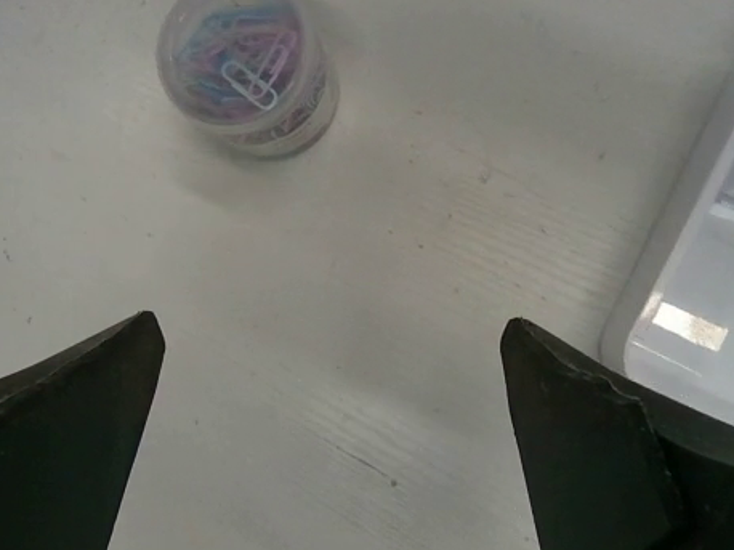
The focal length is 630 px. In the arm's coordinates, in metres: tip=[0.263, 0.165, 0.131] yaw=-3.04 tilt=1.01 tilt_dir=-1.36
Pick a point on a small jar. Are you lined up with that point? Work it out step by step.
Small jar: pixel (244, 64)
Spot straight below the gripper: (392, 333)
Gap right in the picture ≈ -0.048 m
Gap up in the picture ≈ 0.098 m
Picture right, in the arm's axes = (cos(yaw), sin(yaw)) = (cos(-3.04), sin(-3.04)) = (-0.995, -0.101)
Picture up, in the arm's axes = (-sin(yaw), cos(yaw)) = (0.101, -0.995)
Move = gap right × picture right + gap up × picture up = -0.048 × (-0.995, -0.101) + 0.098 × (0.101, -0.995) = (0.058, -0.093) m
Target = tip + move = (0.263, 0.165) + (0.058, -0.093) = (0.321, 0.072) m
Length of the move = √(0.058² + (-0.093)²) = 0.110 m
Lined up (within 0.02 m)? 0.110 ≥ 0.02, so no
